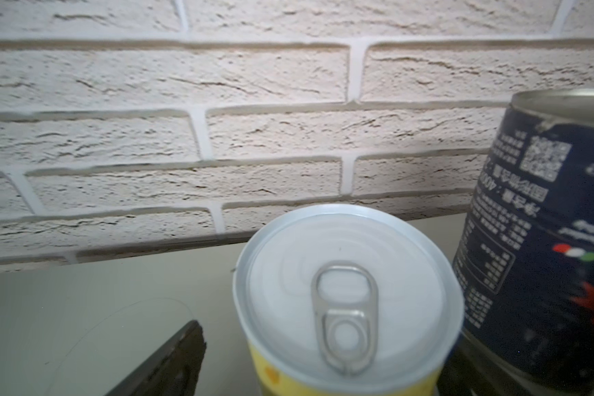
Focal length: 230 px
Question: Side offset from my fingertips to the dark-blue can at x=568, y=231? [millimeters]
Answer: 89 mm right

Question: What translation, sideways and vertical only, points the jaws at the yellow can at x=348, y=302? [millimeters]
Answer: 11 mm right; 29 mm up

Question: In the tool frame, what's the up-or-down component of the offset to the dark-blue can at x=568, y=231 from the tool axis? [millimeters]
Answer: 43 mm up

